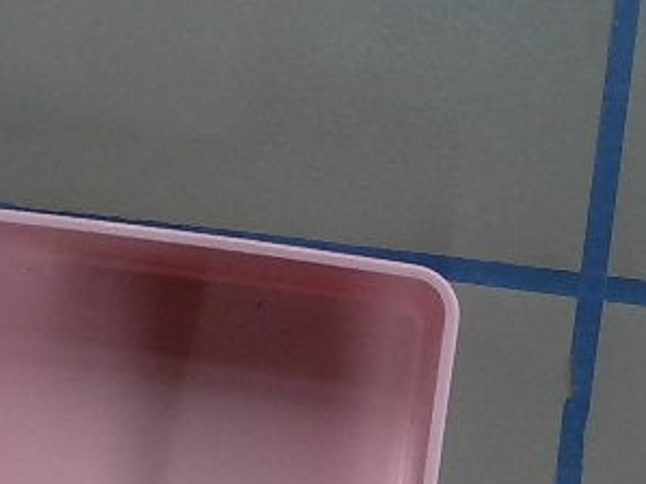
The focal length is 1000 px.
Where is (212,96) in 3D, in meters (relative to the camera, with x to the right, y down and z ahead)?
(-0.046, -0.061, 0.420)

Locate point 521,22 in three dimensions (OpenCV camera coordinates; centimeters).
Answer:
(8.1, -9.0, 41.0)

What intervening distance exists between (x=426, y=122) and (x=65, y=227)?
0.160 metres

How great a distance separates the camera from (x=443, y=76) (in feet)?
1.349

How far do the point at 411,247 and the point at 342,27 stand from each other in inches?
3.79

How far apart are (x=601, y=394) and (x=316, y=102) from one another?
6.50 inches

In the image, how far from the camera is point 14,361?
0.415 metres

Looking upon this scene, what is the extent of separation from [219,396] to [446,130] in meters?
0.143

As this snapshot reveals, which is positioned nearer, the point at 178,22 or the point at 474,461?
the point at 474,461

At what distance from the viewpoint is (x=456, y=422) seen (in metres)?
0.400

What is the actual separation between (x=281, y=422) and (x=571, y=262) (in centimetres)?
13.3

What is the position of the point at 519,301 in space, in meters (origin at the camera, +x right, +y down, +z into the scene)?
(0.079, 0.024, 0.402)

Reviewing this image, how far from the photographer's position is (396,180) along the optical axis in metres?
0.410

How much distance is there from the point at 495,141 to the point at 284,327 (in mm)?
115

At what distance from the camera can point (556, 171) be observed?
0.404m

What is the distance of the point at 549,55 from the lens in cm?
40.8

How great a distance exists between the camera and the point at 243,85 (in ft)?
1.375

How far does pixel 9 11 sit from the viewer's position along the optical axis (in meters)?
0.432

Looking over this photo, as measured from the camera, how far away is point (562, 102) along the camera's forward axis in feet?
1.331
